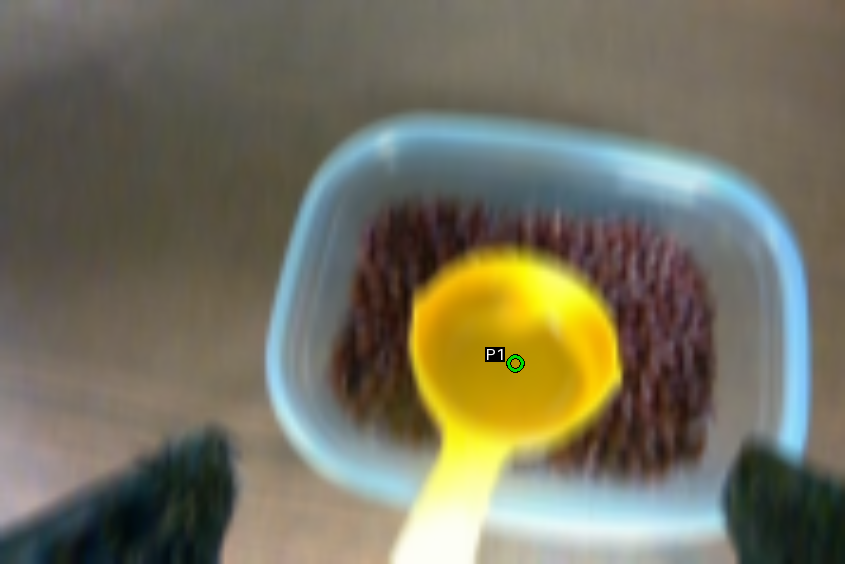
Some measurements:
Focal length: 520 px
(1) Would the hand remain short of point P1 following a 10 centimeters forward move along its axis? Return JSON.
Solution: {"estimate": false}
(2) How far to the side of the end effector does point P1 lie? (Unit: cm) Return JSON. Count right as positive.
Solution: {"right_cm": 0.9}
